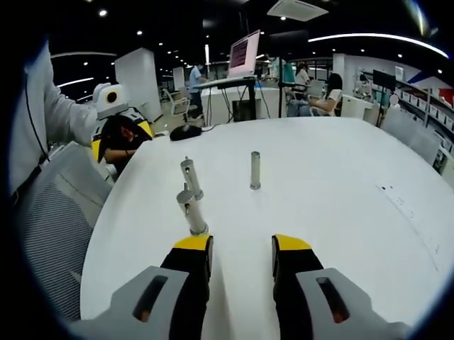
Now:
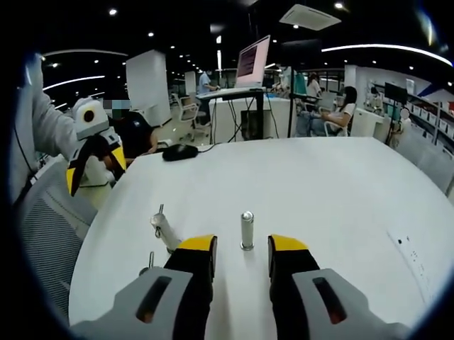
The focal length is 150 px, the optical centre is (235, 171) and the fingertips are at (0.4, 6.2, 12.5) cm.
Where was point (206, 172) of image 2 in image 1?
[210, 150]
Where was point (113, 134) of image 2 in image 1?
[135, 113]
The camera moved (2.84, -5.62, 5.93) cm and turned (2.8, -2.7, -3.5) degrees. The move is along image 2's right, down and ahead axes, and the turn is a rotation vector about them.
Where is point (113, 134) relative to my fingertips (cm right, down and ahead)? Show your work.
Match in image 1: (135, 113)
Lens distortion: too large to triangulate
Estimated depth ~ 19.9 cm
Right of the camera ~ -22.1 cm
Down from the camera ~ -6.6 cm
From the fingertips = (right, down, depth) - fingertips = (-22.1, -6.6, 19.9) - (0.4, 6.2, 12.5) = (-22.5, -12.8, 7.4) cm
Between the fingers? no
